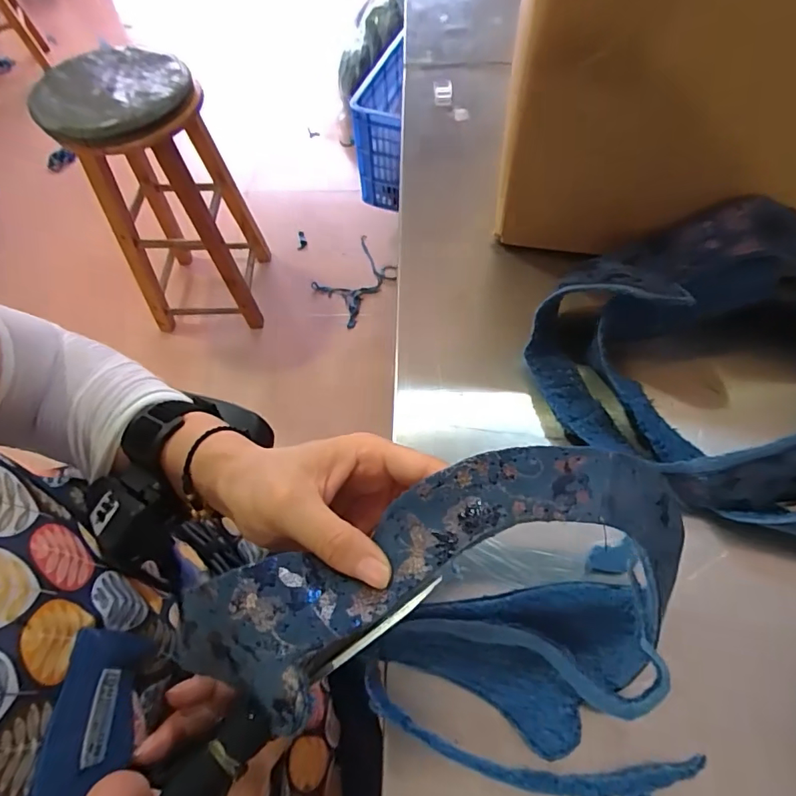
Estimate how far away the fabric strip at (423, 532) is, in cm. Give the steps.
Edges: (183, 595), (679, 570)
Actual size: about 22.5 cm
Size in pixels = sqrt((679 - 183)^2 + (595 - 570)^2) = 497 px
Focal length: about 500 px
Depth = focal length * actual size / size in pixels = 500 * 22.5 / 497 = 22.6 cm
